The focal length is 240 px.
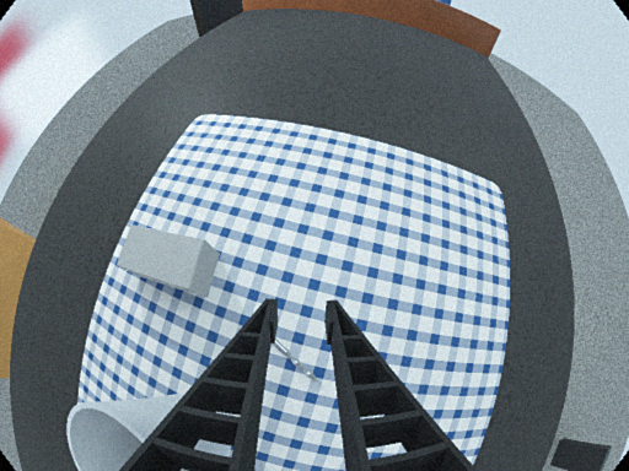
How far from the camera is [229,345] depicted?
74 millimetres

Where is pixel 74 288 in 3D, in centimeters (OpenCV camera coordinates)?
(-28.9, 6.4, 17.4)

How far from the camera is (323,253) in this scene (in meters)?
0.199

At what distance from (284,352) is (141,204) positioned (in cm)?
21.8

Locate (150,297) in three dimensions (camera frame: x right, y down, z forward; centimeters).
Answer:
(-15.2, 5.7, 17.8)

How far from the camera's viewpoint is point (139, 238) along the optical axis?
163 millimetres

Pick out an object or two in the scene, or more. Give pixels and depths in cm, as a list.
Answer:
- cup (130,417): 5.7 cm
- block (170,259): 15.7 cm

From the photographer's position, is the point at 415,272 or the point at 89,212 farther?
the point at 89,212

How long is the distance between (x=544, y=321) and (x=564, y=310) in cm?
5.6

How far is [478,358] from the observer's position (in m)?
0.160

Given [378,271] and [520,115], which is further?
[520,115]

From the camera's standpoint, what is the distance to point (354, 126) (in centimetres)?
26.4

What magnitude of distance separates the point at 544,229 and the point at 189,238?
1.368 feet

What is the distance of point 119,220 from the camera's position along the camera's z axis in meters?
0.210

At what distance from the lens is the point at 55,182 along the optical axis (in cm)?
113.8

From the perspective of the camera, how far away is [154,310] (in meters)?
0.173

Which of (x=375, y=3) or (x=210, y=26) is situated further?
(x=210, y=26)

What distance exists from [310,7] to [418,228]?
0.795 meters
